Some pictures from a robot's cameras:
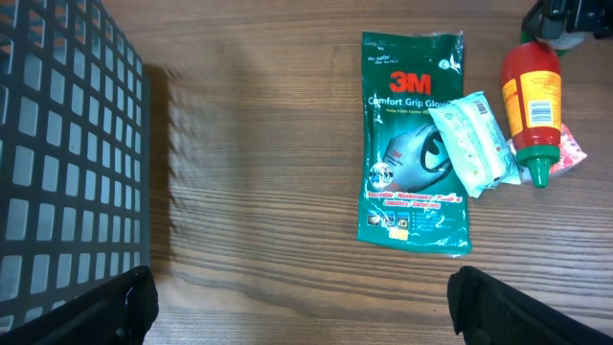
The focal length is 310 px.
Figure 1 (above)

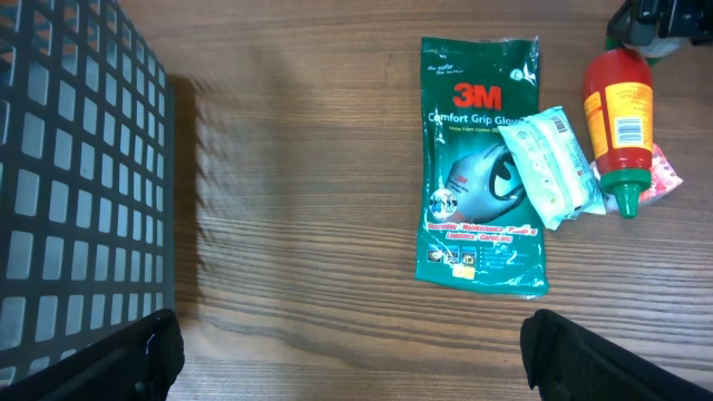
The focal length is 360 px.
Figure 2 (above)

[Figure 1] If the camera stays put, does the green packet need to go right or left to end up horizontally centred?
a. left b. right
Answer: a. left
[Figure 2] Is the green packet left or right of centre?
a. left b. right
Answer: b. right
